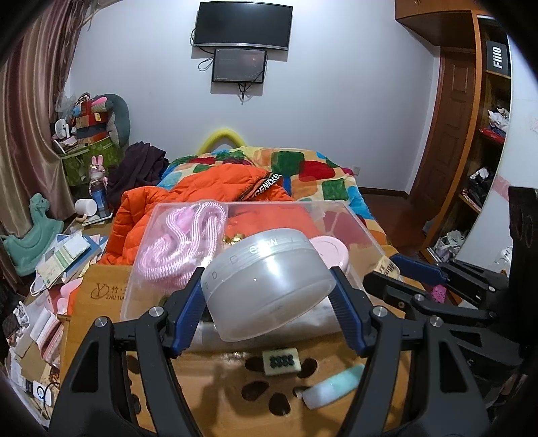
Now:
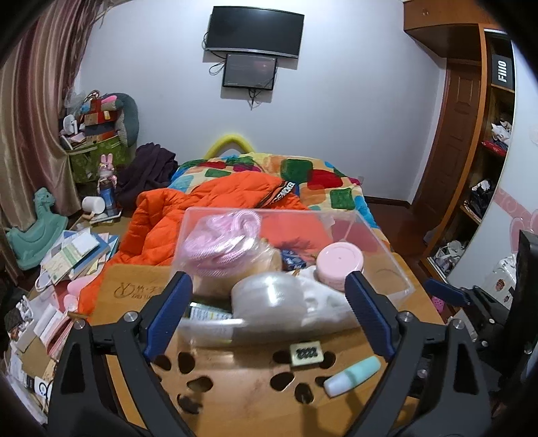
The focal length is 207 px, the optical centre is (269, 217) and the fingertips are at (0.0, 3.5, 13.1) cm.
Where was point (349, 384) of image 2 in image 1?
[332, 395]
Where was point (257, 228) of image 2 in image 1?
[222, 221]
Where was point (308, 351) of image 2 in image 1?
[283, 359]
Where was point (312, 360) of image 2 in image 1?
[288, 369]
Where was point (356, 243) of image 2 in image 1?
[341, 236]
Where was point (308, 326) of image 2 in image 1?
[283, 332]
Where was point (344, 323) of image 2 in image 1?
[326, 328]
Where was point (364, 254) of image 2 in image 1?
[351, 247]
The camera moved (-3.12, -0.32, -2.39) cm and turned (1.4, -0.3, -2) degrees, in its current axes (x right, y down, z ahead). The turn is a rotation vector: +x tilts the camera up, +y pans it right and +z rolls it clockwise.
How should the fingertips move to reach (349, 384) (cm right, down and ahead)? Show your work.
In image 1: (332, 395)
Lens distortion: too large to triangulate
Depth by eye ≈ 15.1 cm
Right of the camera ≈ 8.4 cm
Down from the camera ≈ 17.5 cm
From the fingertips = (right, down, depth) - fingertips = (8.4, 17.5, 15.1) - (0.0, 3.5, 13.1) = (8.4, 14.0, 2.0) cm
Between the fingers? no
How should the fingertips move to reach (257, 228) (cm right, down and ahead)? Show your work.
In image 1: (222, 221)
Lens distortion: small
Corrected for the turn = (222, 221) rotated by (-1.4, 0.3, 2) degrees = (223, 224)
Parallax in x = 223 - 257 = -34 px
Pixels from centre = 223 - 269 = -46 px
Depth = (focal length × move right - pixels from centre × move ahead) / parallax = (207 × (-3.12) - (-46) × (-2.39)) / (-34) = (-645.84 - 109.94) / (-34) = -755.78 / (-34) = 22.2 cm
Right of the camera = (x - centre x) × depth / focal length = (257 - 269) × 22.2 / 207 = -1.3 cm
Down from the camera = (y - centre y) × depth / focal length = (228 - 217) × 22.2 / 207 = 1.2 cm
From the fingertips = (right, down, depth) - fingertips = (-1.3, 1.2, 22.2) - (0.0, 3.5, 13.1) = (-1.3, -2.3, 9.1) cm
Between the fingers? no
